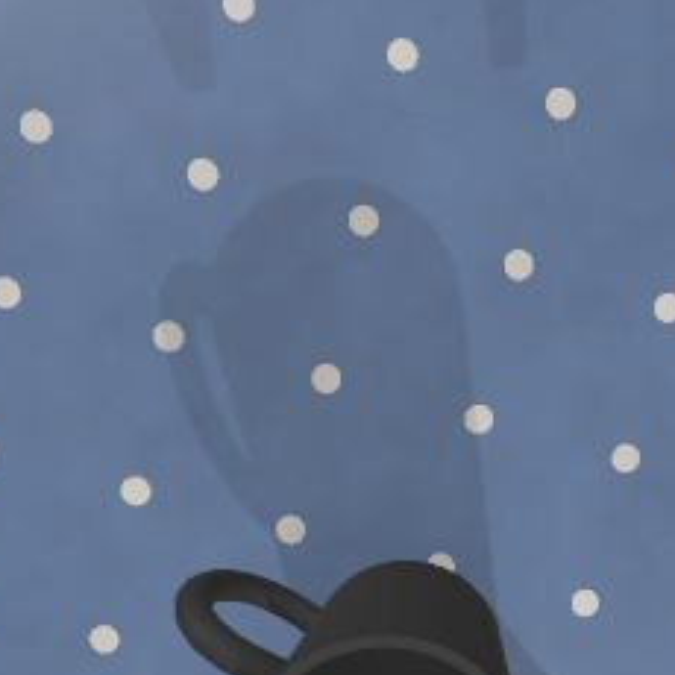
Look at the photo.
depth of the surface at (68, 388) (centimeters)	31
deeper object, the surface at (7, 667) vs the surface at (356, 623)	surface at (7, 667)
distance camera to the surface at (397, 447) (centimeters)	29
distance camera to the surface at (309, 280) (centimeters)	30
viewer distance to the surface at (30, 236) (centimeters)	32
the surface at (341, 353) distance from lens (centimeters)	30
